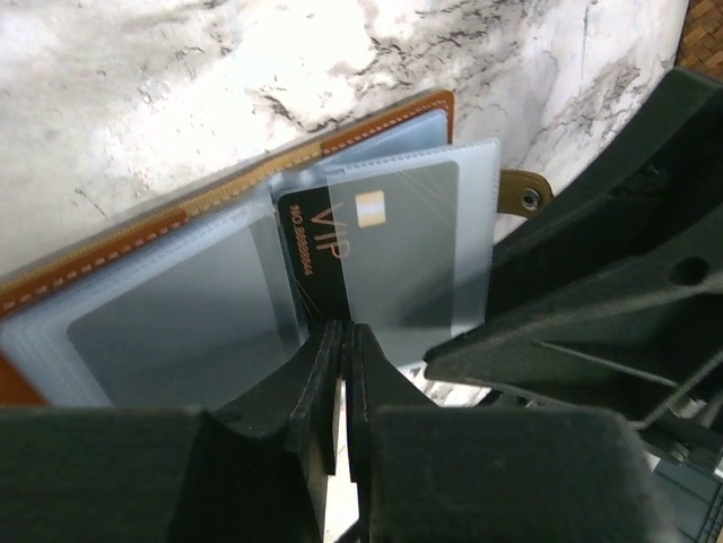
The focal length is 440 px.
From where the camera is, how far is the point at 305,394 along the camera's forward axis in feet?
0.279

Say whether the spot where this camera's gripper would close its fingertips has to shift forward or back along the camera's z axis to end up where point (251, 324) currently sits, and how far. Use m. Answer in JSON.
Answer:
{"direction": "back", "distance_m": 0.024}

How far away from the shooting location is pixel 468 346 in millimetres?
141

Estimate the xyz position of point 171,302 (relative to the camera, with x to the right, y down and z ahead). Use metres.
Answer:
(-0.046, 0.006, 0.106)

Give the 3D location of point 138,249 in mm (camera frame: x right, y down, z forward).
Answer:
(-52, -6, 101)

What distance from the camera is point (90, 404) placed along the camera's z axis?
10.1cm

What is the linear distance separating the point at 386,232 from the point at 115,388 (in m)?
0.084

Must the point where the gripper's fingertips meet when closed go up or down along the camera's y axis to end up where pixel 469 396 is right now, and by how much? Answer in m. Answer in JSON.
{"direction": "down", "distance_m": 0.066}

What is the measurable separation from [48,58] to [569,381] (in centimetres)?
17.0

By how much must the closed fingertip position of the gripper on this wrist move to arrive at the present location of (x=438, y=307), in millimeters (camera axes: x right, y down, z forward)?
(34, -8, 13)

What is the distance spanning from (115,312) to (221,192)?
3.8 centimetres

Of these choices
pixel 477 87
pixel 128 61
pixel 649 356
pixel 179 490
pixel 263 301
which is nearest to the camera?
pixel 179 490

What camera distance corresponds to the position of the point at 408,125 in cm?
14.3

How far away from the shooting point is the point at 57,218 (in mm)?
92

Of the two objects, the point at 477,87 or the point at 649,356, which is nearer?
the point at 649,356

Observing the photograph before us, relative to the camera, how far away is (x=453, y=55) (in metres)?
0.158

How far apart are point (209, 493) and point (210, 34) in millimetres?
100

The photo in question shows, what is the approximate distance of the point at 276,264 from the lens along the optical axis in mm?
123

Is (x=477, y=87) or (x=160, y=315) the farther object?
(x=477, y=87)

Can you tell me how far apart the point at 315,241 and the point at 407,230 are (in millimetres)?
29

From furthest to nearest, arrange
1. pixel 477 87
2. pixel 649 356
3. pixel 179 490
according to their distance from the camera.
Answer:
pixel 477 87 → pixel 649 356 → pixel 179 490

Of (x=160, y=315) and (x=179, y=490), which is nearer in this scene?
(x=179, y=490)

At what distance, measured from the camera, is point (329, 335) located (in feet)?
0.415

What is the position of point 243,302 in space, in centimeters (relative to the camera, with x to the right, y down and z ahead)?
(-3.3, 0.7, 12.0)

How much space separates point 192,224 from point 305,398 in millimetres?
52

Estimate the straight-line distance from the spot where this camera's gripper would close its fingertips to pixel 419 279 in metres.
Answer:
0.031

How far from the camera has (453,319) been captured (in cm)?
16.8
